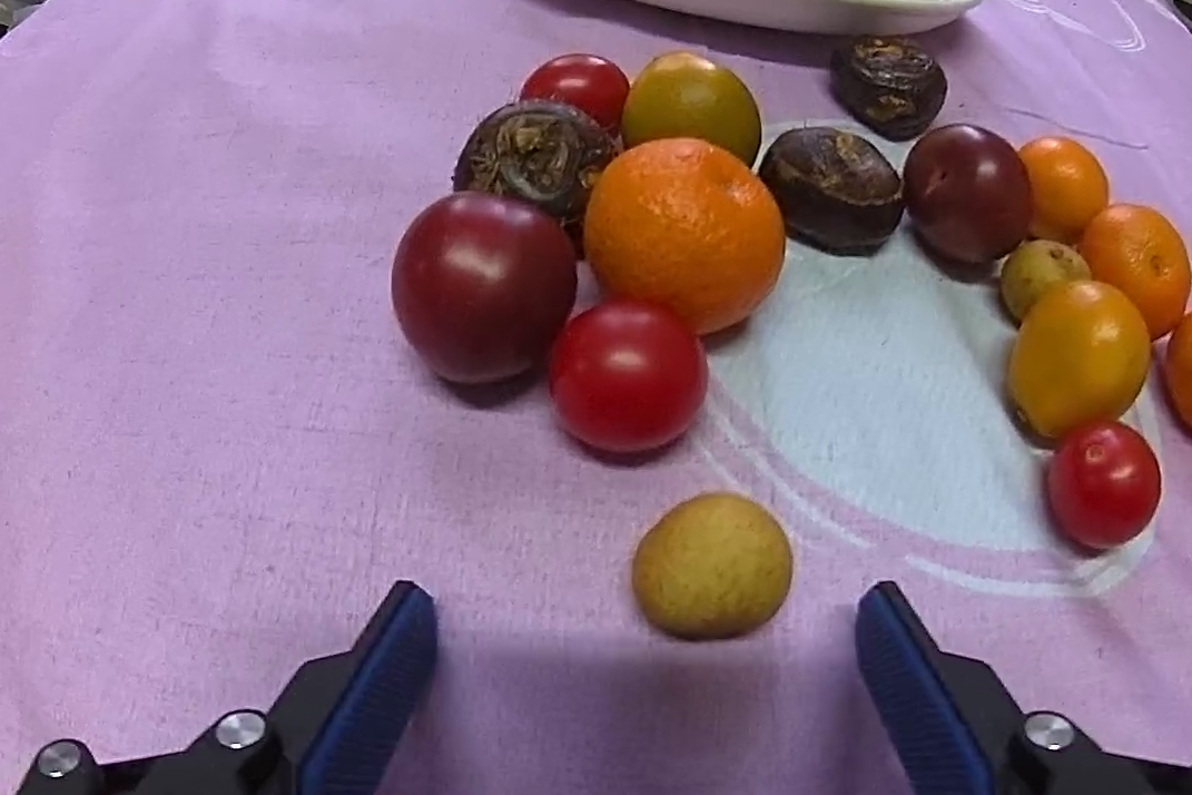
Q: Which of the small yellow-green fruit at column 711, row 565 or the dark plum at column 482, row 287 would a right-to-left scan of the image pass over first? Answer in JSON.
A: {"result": "the small yellow-green fruit"}
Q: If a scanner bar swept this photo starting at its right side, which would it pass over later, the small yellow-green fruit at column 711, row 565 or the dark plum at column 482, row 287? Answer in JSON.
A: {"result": "the dark plum"}
